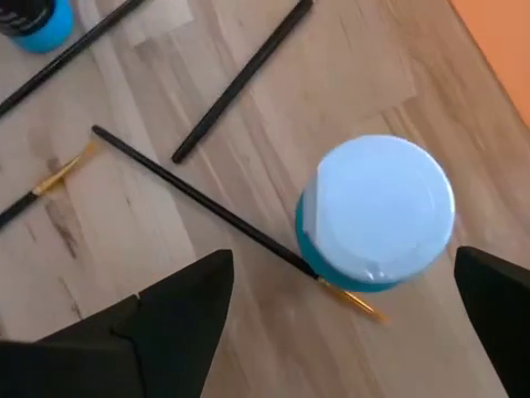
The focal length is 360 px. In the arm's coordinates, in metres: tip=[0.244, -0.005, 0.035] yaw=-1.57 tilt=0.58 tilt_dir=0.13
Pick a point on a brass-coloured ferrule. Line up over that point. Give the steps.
Brass-coloured ferrule: at (61, 171)
Going straight down, the gripper lands at: (351, 265)
Gap right in the picture ≈ -0.134 m
Gap up in the picture ≈ 0.042 m
Picture right, in the arm's axes = (cos(yaw), sin(yaw)) = (cos(-1.57), sin(-1.57)) = (0.001, -1.000)
Picture up, in the arm's axes = (-sin(yaw), cos(yaw)) = (1.000, 0.001)
Move = gap right × picture right + gap up × picture up = -0.134 × (0.001, -1.000) + 0.042 × (1.000, 0.001) = (0.042, 0.134) m
Goal = tip + move = (0.244, -0.005) + (0.042, 0.134) = (0.286, 0.129) m
Distance to move = √(0.042² + 0.134²) = 0.140 m
Lined up to begin with (within 0.02 m)? 0.140 ≥ 0.02, so no
